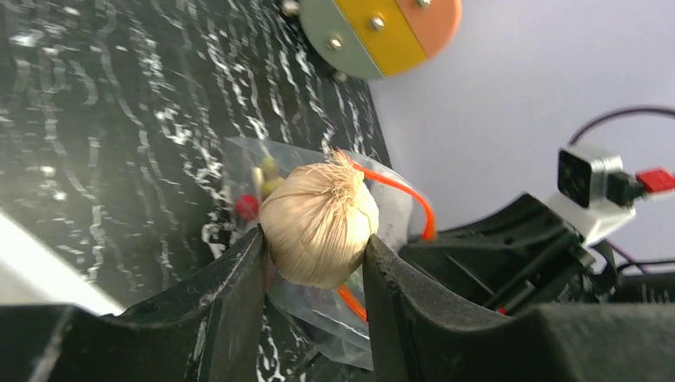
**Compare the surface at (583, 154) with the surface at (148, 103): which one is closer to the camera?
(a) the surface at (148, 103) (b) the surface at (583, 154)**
b

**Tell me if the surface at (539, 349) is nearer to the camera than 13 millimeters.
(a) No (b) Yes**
a

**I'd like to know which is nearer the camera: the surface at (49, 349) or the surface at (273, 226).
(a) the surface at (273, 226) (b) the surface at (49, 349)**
b

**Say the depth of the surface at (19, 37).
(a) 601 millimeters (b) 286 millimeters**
b

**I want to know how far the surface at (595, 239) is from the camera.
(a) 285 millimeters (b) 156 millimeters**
a

